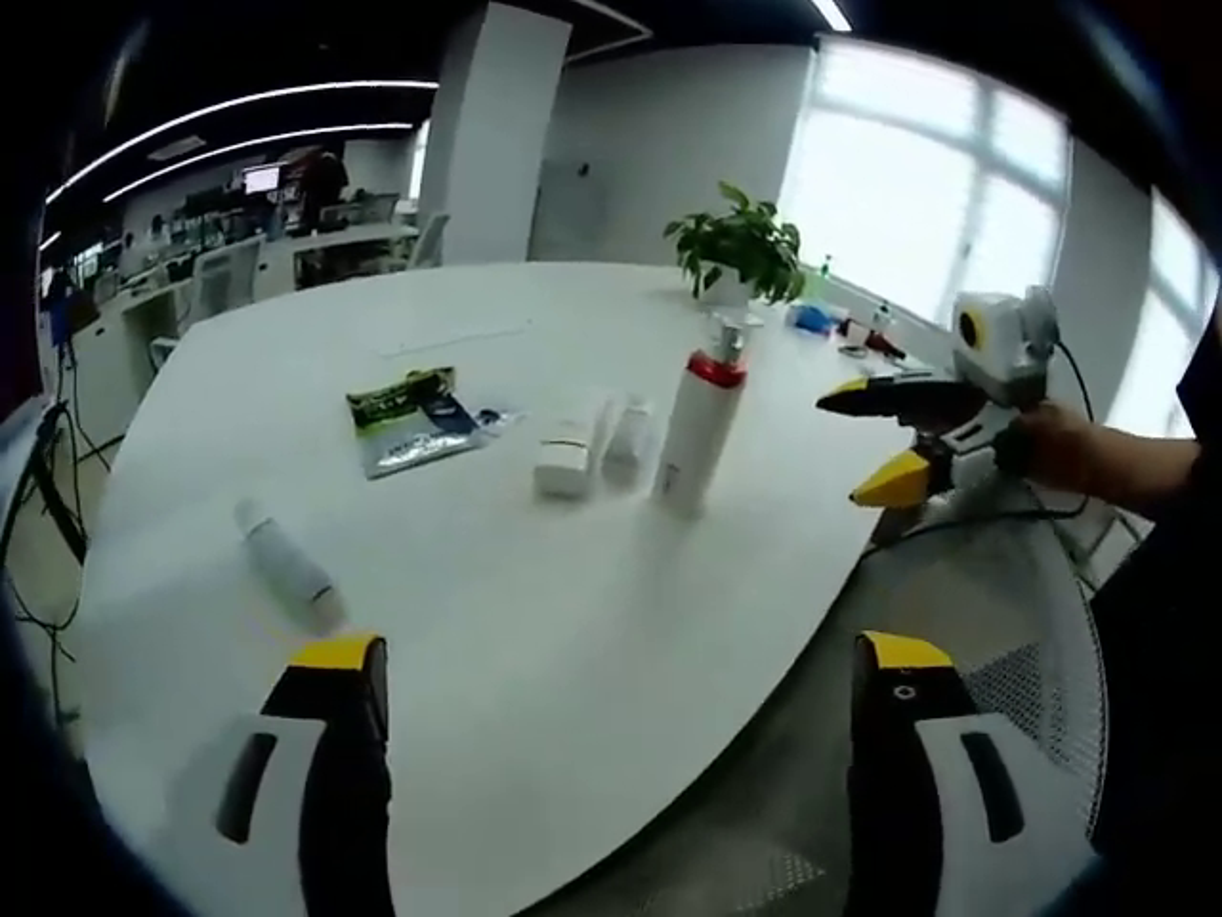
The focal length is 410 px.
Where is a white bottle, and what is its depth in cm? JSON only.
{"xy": [715, 377], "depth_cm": 26.6}
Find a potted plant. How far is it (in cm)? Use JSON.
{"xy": [745, 243], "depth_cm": 87.2}
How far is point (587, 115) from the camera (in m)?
2.646
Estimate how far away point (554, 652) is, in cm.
21.8
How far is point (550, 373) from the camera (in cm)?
51.3
